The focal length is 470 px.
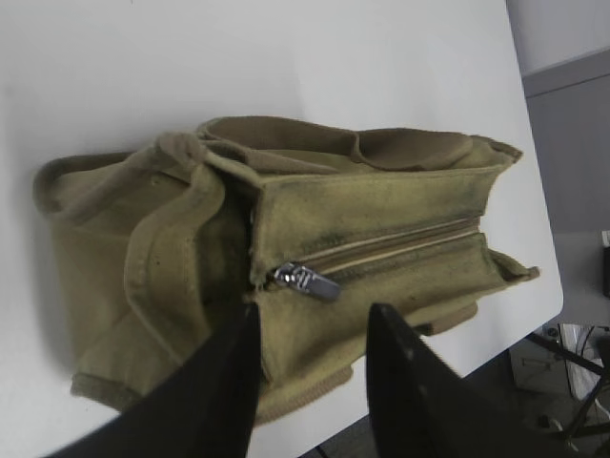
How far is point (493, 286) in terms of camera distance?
0.27 metres

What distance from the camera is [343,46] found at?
1.577 feet

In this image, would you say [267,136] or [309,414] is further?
[309,414]

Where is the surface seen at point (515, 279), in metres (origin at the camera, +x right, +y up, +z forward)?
(0.129, -0.040, 0.291)

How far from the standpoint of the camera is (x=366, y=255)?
220 mm

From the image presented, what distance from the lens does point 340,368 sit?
18.4 centimetres

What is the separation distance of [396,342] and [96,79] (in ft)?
1.02

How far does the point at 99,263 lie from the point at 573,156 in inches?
36.82

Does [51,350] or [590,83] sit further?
[590,83]

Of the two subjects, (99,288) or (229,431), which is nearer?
(229,431)

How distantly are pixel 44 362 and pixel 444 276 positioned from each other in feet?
0.81

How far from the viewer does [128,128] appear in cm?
33.9

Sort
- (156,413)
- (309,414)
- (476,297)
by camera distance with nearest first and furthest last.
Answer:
(156,413), (476,297), (309,414)

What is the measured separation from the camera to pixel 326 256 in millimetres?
200

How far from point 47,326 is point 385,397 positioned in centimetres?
26.8

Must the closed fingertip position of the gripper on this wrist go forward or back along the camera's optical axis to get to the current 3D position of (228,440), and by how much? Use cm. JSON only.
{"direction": "back", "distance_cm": 4.0}

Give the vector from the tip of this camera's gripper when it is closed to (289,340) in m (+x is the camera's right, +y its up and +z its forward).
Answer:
(-0.009, -0.012, 0.054)

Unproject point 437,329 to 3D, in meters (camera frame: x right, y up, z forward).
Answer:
(0.074, -0.065, 0.263)

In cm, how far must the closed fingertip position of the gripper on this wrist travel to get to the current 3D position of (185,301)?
6.8

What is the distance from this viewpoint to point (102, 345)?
0.24m

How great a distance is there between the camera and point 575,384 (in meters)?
1.38

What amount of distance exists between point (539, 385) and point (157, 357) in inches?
61.83

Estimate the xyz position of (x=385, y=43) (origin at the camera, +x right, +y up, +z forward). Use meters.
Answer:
(0.089, 0.188, 0.521)

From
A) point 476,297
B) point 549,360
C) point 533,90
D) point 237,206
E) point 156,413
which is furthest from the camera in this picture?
point 549,360

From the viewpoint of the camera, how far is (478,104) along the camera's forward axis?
24.53 inches

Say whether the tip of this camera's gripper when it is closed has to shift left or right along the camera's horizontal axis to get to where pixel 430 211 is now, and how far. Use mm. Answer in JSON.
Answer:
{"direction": "right", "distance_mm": 63}

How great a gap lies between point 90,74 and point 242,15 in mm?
146
